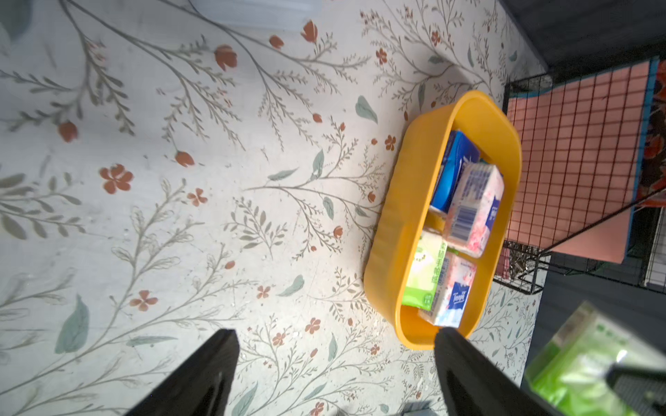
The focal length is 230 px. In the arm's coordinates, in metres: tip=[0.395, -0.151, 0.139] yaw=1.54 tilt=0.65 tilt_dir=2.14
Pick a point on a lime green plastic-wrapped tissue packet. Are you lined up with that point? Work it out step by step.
Lime green plastic-wrapped tissue packet: pixel (577, 371)
Going straight down, the gripper lands at: (255, 256)
Offset right in the picture ≈ 0.178 m
Offset up in the picture ≈ -0.067 m
Picture right, in the arm's axes = (cos(yaw), sin(yaw)) = (cos(1.54), sin(1.54)) = (0.031, 1.000)
Picture up, in the arm's axes = (-sin(yaw), cos(yaw)) = (-1.000, 0.031)
Move = offset right * picture right + offset up * picture up = 0.178 * (0.031, 1.000) + (-0.067) * (-1.000, 0.031) = (0.073, 0.176) m
Target = tip + move = (0.395, -0.151) + (0.073, 0.176) = (0.468, 0.025) m
Distance to move = sqrt(0.073^2 + 0.176^2) = 0.191 m
Lined up (within 0.02 m)? 0.191 >= 0.02, so no
